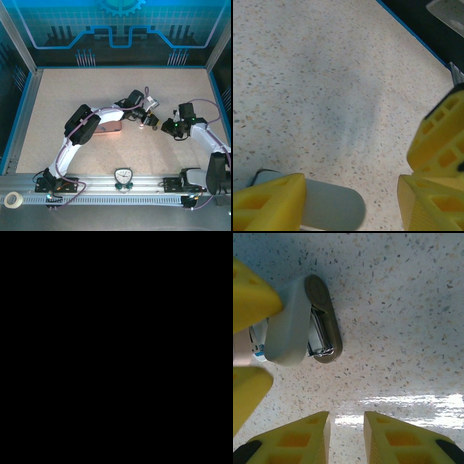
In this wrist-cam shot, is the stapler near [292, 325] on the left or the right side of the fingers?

Left

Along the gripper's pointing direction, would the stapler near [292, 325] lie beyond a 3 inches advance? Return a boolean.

False

